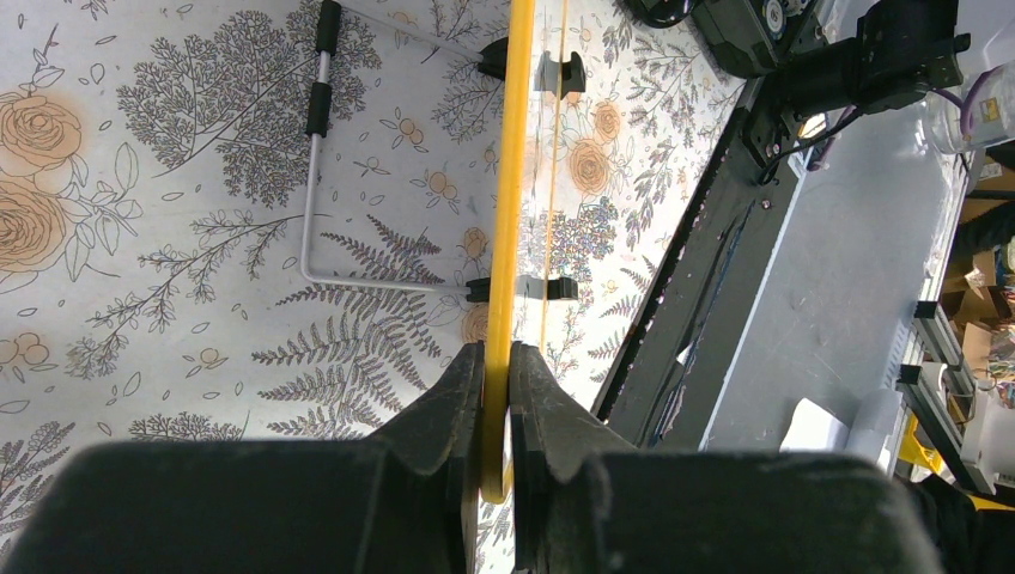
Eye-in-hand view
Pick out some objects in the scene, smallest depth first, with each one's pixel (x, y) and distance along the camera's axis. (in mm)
white paper sheet: [812, 428]; 587 mm
cardboard box: [984, 274]; 2654 mm
cardboard box: [977, 304]; 2702 mm
cardboard box: [976, 342]; 2711 mm

